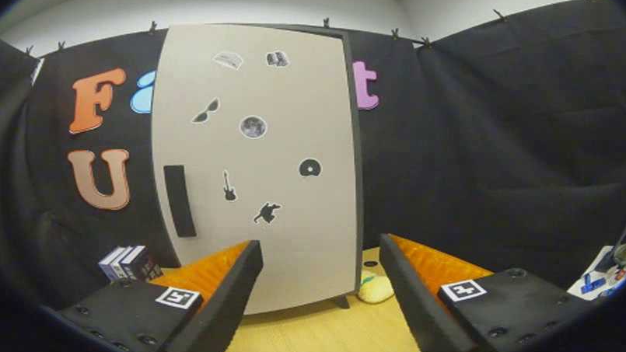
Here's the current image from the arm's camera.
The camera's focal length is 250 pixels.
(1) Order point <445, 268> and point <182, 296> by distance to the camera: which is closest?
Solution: point <182, 296>
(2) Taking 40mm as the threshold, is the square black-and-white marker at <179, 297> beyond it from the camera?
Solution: yes
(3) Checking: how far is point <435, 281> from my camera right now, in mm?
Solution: 91
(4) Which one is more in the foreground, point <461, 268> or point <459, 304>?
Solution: point <459, 304>
